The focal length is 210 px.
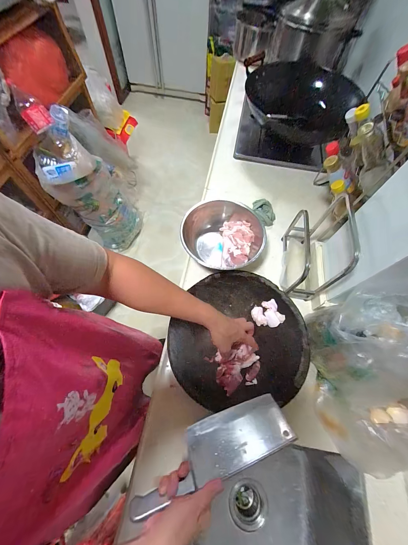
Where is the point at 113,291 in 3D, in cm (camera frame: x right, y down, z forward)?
(-15.6, 3.2, 36.7)

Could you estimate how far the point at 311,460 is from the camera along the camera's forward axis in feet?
2.046

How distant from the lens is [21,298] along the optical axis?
209mm

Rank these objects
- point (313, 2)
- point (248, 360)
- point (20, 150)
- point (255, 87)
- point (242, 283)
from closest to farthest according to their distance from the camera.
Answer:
1. point (248, 360)
2. point (242, 283)
3. point (313, 2)
4. point (255, 87)
5. point (20, 150)

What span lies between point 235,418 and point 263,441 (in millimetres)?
68

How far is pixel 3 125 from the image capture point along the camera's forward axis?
3.281ft

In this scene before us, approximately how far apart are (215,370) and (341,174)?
62.8 cm

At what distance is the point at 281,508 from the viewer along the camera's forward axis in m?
0.628

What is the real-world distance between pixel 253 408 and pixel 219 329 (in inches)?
7.95

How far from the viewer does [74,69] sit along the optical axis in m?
1.349

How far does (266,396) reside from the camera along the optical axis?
0.490 m

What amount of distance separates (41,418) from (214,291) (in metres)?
0.463

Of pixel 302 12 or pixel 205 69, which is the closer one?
pixel 302 12

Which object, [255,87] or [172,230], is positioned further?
[172,230]

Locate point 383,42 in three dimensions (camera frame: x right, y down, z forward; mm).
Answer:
(708, -905, 836)

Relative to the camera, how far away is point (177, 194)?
170.0 cm

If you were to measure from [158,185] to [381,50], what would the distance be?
141.9 centimetres

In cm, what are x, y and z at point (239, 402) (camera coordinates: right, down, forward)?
(8.2, 30.0, 49.0)

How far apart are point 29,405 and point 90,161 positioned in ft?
4.482

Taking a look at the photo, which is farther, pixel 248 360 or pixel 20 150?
pixel 20 150

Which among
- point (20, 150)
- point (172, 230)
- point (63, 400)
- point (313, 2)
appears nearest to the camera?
point (63, 400)

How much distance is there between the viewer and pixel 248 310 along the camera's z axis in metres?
0.592

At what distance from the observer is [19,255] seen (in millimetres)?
218
